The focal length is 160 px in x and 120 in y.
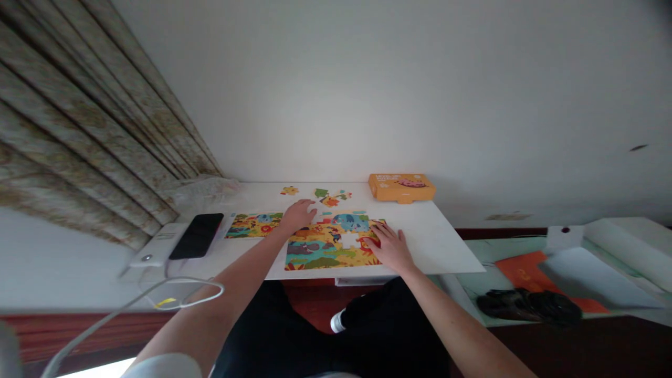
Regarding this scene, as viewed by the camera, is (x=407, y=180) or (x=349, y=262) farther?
(x=407, y=180)

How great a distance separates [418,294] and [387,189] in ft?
1.296

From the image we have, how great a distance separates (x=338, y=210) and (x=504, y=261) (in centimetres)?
79.1

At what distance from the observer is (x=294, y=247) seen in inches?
18.12

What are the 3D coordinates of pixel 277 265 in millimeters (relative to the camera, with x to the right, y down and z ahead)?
(-145, 260, 424)

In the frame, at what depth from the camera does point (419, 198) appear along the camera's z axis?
0.616m

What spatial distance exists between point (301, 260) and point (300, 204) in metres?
0.199

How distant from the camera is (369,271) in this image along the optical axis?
416 millimetres

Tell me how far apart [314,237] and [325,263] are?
3.94 inches

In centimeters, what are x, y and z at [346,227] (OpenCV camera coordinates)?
(4.2, 16.0, 51.9)

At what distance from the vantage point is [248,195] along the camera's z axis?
635 mm

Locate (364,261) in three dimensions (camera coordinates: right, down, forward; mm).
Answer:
(83, 252, 433)

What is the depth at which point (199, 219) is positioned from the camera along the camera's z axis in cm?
53.7

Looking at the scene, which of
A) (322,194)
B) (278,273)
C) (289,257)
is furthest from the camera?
(322,194)

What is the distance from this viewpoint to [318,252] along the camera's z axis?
0.451 m

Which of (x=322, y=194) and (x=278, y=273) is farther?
(x=322, y=194)

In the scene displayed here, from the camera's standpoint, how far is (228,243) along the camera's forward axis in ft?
1.541

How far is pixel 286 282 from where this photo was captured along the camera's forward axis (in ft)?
3.056

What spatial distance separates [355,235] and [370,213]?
12.7 cm

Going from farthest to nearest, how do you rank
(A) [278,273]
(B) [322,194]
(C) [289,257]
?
(B) [322,194]
(C) [289,257]
(A) [278,273]

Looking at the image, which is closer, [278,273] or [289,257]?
[278,273]

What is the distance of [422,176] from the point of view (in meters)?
0.690

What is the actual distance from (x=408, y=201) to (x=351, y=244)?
30.7 cm
